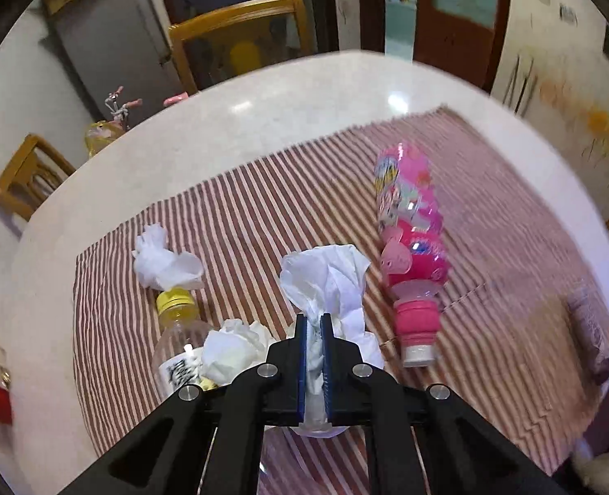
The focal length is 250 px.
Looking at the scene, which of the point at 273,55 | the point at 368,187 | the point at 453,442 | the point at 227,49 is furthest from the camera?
the point at 273,55

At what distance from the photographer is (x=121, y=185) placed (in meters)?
0.324

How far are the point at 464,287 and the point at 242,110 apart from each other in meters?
0.406

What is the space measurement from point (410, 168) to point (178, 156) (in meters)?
0.319

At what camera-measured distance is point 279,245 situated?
0.226 meters

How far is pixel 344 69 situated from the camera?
43.6 cm

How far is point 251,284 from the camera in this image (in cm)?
20.9

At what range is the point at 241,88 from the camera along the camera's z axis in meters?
0.434

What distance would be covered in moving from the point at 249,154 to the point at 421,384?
308 millimetres

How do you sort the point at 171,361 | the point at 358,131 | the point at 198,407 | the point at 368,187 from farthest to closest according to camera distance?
1. the point at 358,131
2. the point at 368,187
3. the point at 171,361
4. the point at 198,407

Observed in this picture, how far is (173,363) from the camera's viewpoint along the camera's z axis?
0.403 feet

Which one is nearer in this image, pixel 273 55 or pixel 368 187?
pixel 368 187

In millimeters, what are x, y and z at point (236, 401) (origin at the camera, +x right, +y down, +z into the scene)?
(-21, 46, 63)

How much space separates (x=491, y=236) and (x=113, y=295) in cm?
41.0

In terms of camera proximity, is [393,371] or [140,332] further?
[140,332]

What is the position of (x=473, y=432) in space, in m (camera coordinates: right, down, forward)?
(0.048, 0.052, 0.045)

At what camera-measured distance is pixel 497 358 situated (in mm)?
147

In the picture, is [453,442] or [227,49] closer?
[453,442]

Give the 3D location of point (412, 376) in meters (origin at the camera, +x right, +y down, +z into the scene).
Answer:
(0.079, 0.093, 0.155)

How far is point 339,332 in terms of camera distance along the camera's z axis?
0.120 meters

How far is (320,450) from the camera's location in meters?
0.135

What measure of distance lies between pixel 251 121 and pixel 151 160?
17.5 centimetres

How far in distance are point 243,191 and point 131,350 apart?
205mm
